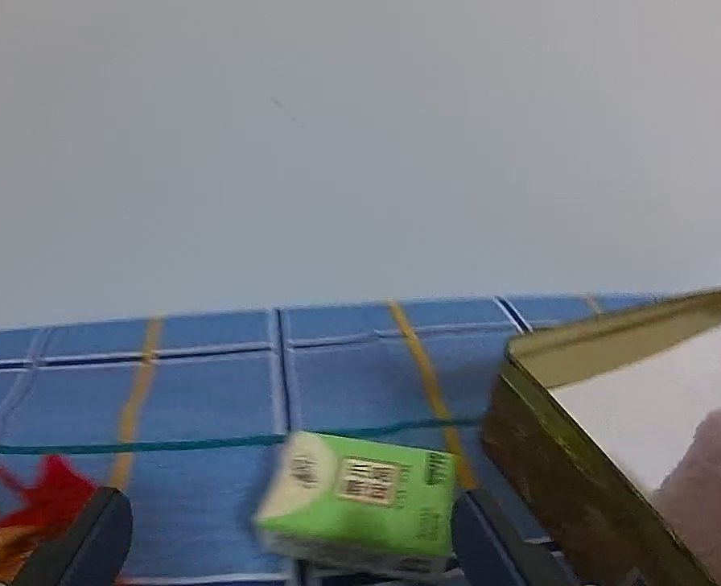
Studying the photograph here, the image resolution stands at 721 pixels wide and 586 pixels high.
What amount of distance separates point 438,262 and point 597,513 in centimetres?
21.5

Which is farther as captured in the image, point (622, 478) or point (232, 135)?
point (232, 135)

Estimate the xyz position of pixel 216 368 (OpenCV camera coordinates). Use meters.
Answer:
(-0.082, 0.042, 0.273)

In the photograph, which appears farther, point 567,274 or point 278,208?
point 567,274

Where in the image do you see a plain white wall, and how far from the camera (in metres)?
(251,72), 0.260 metres

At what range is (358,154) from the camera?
295 mm

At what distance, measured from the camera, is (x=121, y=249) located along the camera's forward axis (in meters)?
0.291

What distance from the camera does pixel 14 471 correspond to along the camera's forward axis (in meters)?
0.189

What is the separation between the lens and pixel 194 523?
0.593ft

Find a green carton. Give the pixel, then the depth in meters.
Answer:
(361, 504), 0.169 meters

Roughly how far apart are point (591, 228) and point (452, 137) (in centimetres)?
13.6

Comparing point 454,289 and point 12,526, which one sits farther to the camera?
point 454,289

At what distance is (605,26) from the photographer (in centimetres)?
27.5

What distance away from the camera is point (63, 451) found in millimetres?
206

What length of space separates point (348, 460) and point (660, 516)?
0.119 meters

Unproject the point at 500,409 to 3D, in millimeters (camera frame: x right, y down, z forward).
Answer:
(61, 48, 203)

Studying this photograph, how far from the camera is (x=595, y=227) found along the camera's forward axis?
350 mm

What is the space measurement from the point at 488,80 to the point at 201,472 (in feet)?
0.907

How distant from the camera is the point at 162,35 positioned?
23.8 cm
